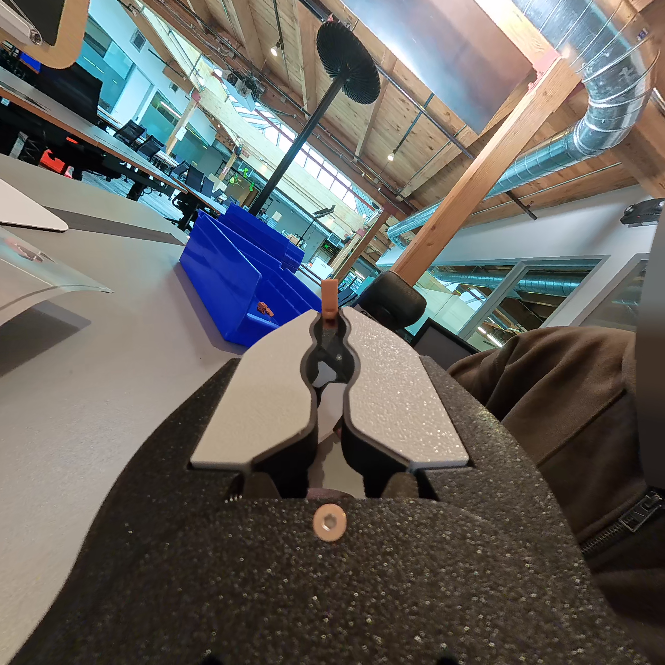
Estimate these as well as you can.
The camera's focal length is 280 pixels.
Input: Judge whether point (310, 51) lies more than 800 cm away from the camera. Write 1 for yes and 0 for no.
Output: 0
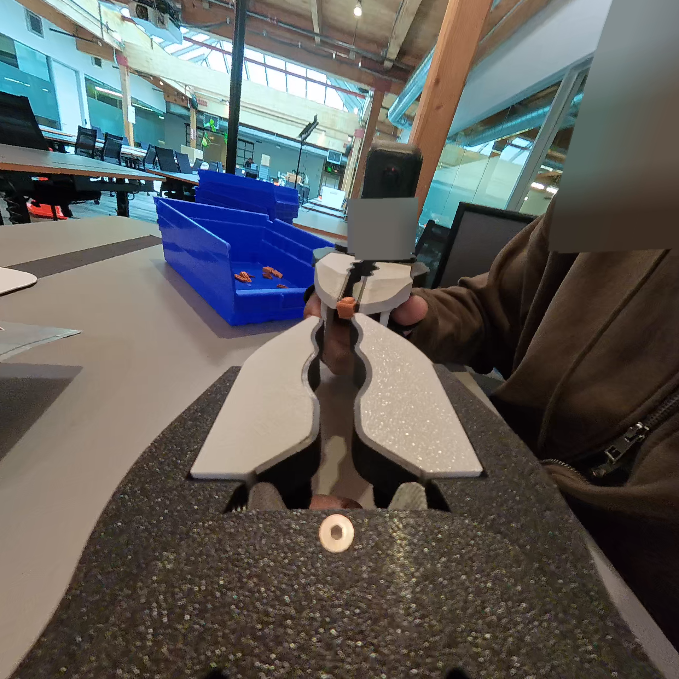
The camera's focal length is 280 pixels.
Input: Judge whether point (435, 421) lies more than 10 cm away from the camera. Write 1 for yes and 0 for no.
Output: 0
